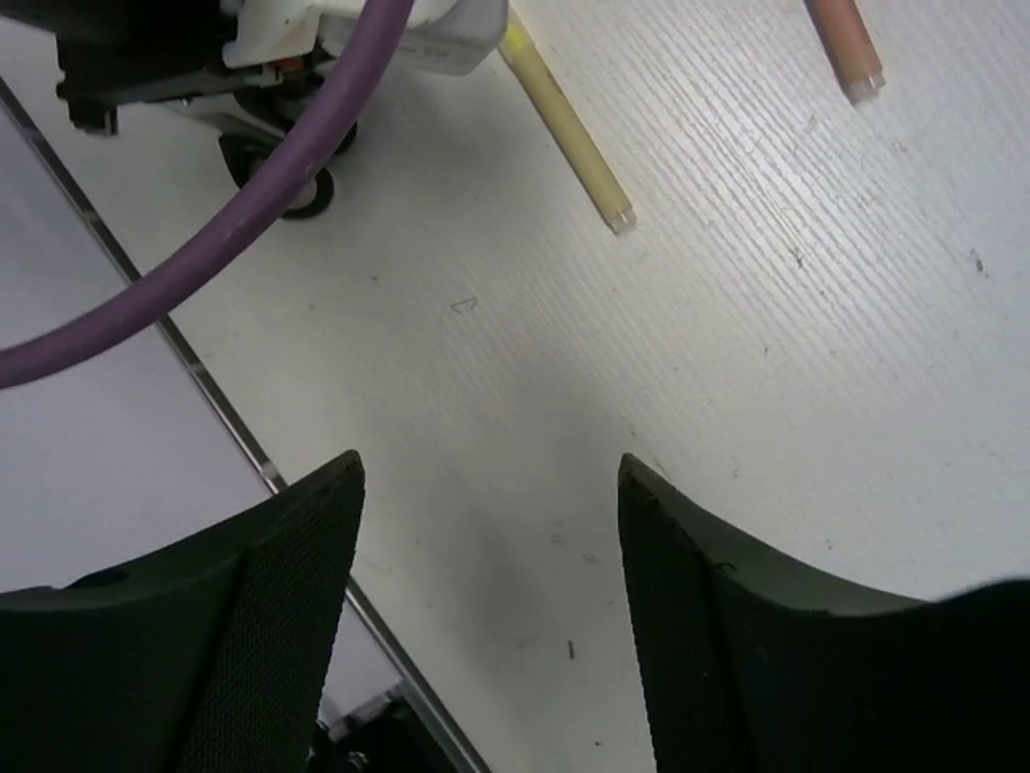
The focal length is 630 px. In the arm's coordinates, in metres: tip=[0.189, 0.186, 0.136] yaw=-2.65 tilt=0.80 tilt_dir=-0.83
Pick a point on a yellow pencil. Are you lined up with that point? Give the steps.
Yellow pencil: at (570, 137)
Spot straight below the gripper: (573, 401)
Error right in the image ~ -0.001 m
Error up in the image ~ 0.107 m
Image right, in the arm's axes = (cos(yaw), sin(yaw)) = (cos(-2.65), sin(-2.65)) = (-0.882, -0.472)
Image up, in the arm's axes = (-sin(yaw), cos(yaw)) = (0.472, -0.882)
Move = error right * image right + error up * image up = -0.001 * (-0.882, -0.472) + 0.107 * (0.472, -0.882) = (0.051, -0.094) m
Target = tip + move = (0.189, 0.186) + (0.051, -0.094) = (0.240, 0.092) m
Length of the move = sqrt(0.051**2 + (-0.094)**2) = 0.107 m
Lined up (within 0.02 m)? 0.107 >= 0.02, so no
